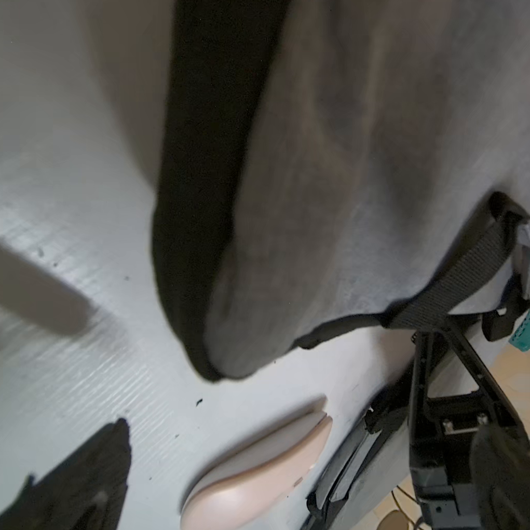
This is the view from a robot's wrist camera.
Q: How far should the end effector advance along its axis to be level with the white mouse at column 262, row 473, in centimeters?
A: 5.8 cm
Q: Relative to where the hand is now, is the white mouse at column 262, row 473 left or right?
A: Left
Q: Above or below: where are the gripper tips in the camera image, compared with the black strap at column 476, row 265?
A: Below
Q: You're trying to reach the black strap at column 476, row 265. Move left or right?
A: Right
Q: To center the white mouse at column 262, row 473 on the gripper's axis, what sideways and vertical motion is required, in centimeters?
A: Left: 2.2 cm, down: 10.7 cm
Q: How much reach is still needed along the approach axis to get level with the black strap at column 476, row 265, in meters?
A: 0.066 m
